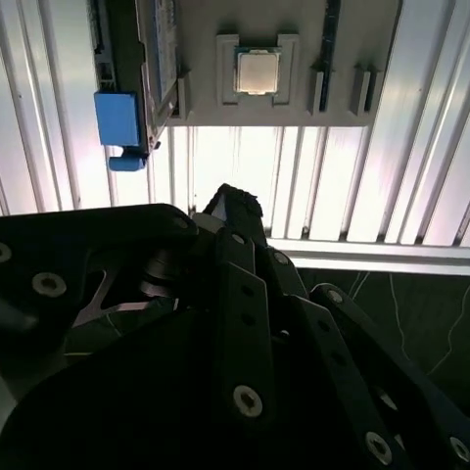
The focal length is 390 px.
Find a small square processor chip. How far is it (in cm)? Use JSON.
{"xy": [257, 71], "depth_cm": 31.0}
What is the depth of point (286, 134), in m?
0.357
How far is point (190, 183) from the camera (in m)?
0.388
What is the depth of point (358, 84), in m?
0.312
